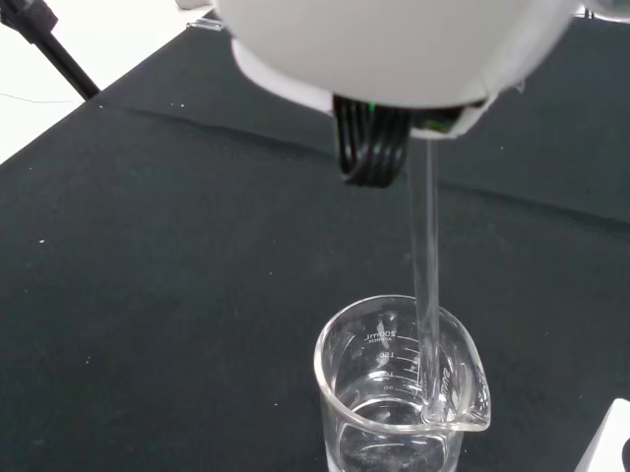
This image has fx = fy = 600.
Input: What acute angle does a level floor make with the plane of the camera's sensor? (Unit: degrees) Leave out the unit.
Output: 46
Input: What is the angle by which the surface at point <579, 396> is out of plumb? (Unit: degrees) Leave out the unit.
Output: 90
